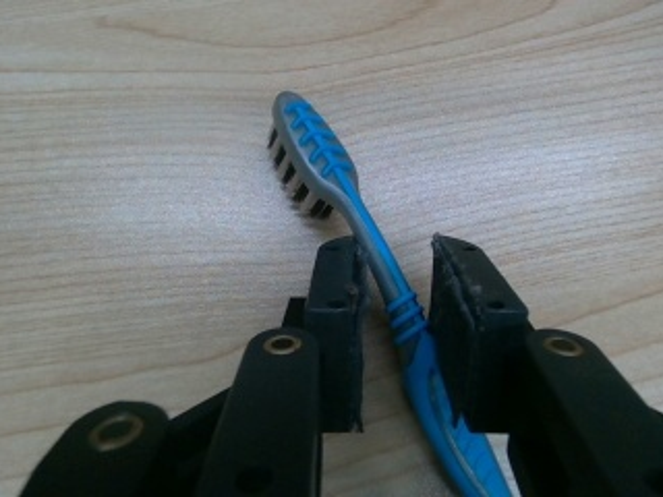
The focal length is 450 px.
camera depth of the blue toothbrush at pixel (382,259) ... 8.9cm
far object pixel (297,71) vs pixel (469,328) ... Pixel (297,71)
the blue toothbrush at pixel (382,259) / pixel (643,241) distance ... 8.0cm
